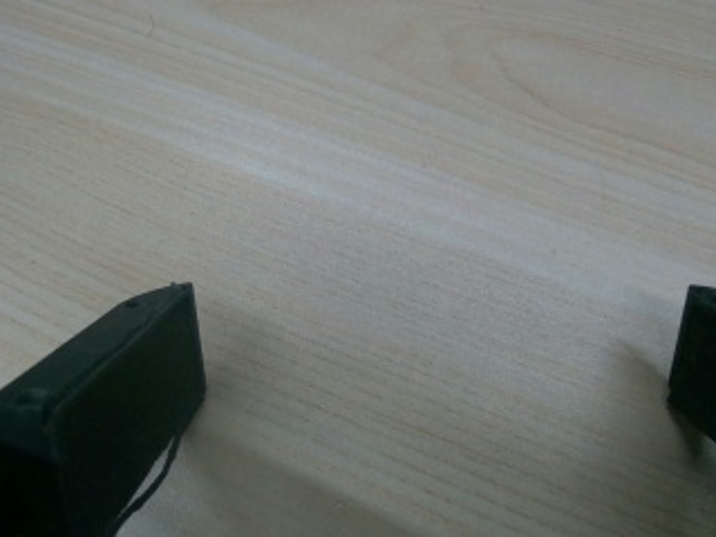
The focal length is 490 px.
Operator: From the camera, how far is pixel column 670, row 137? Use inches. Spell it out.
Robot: five inches
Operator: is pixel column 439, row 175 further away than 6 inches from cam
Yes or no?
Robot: no
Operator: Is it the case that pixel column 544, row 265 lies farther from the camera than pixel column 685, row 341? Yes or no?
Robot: yes
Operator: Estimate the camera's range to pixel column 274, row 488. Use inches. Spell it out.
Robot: four inches
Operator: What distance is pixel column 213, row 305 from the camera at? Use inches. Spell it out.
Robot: four inches
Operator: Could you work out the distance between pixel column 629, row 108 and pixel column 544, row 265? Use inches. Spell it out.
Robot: two inches
